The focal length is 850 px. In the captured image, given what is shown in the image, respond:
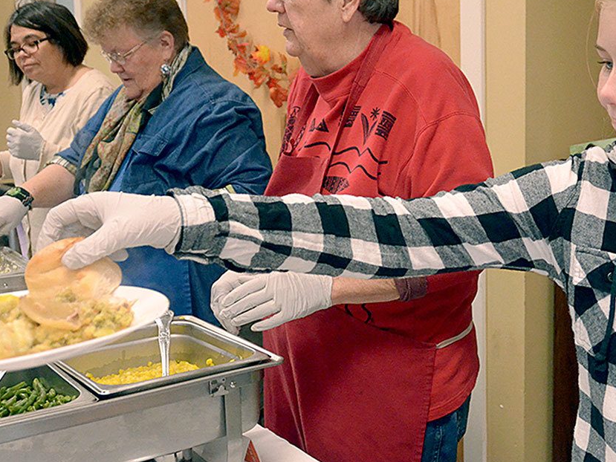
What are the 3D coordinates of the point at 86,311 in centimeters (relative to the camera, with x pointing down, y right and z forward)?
(9, -25, 97)

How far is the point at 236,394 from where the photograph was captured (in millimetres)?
1239

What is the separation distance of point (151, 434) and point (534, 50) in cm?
154

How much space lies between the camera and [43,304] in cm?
98

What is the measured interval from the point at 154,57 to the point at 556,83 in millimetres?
1080

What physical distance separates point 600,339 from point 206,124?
1228 mm

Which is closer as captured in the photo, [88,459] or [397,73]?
[88,459]

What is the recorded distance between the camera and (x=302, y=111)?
164 cm

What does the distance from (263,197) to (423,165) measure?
1.31 feet

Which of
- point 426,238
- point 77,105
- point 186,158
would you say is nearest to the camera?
point 426,238

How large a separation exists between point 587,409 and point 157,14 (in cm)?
151

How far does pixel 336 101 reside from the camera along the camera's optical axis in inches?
59.6

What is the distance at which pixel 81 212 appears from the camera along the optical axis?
40.0 inches

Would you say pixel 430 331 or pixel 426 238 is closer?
pixel 426 238

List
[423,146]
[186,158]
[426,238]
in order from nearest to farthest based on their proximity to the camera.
[426,238] < [423,146] < [186,158]

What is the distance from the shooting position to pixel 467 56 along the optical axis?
2346mm

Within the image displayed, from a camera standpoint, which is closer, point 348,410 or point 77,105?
point 348,410

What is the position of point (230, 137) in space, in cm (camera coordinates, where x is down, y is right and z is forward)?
(-22, -18, 201)

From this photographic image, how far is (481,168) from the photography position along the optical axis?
1.35 metres

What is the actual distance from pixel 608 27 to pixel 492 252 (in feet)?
1.05

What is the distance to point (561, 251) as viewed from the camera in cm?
107

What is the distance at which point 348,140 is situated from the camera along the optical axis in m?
1.47

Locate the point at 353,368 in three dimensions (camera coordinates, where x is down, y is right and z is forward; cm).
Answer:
(24, 8, 148)
